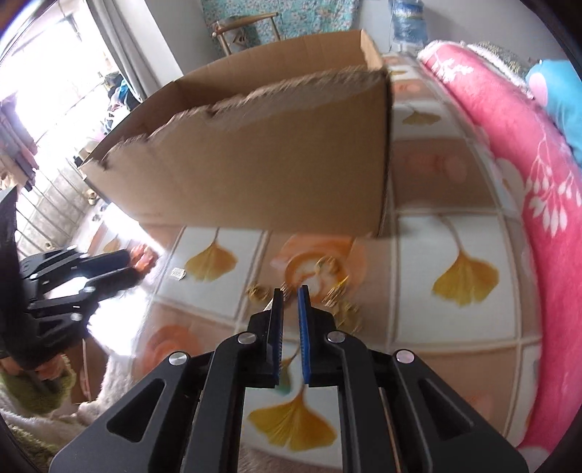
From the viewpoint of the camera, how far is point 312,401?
104 mm

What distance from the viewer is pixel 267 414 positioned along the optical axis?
0.105m

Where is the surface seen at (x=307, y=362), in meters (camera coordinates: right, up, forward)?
(0.007, -0.044, 0.072)

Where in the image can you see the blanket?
[538,189]

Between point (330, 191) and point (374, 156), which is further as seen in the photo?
point (330, 191)

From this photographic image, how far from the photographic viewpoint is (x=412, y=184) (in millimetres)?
162

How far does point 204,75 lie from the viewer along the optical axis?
0.254 meters

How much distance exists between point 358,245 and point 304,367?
0.099m

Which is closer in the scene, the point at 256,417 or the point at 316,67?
the point at 256,417

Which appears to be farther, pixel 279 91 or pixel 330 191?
pixel 330 191

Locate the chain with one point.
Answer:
[333,295]

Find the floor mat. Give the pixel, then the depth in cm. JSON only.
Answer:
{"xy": [437, 328], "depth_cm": 10.4}

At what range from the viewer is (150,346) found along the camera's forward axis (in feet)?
0.488

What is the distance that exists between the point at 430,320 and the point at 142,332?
22.5 cm

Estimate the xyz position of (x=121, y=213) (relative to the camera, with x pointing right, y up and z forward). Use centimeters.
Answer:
(-26.5, 4.3, 28.3)

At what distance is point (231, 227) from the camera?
188 millimetres

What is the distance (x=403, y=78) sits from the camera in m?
0.274

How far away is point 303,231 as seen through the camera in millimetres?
165

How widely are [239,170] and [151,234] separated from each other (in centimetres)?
17.1

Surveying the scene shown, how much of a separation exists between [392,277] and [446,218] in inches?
2.56
